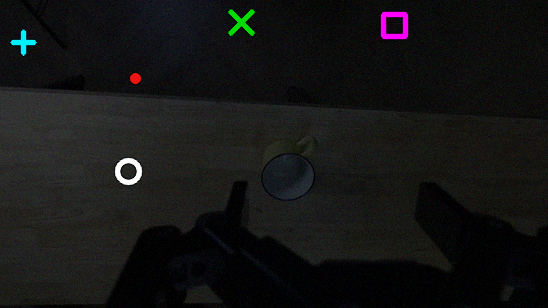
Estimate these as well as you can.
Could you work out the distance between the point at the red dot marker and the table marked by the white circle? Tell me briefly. It comes to 0.79 meters.
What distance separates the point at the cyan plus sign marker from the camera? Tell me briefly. Around 1.20 meters.
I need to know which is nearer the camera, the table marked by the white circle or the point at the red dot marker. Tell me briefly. The table marked by the white circle is nearer the lens.
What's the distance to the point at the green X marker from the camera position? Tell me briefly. I'd estimate 1.23 meters.
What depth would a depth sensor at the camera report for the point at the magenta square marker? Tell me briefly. Its depth is about 1.29 meters.
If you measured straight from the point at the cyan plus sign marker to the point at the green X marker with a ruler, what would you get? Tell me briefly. Roughly 0.83 meters.
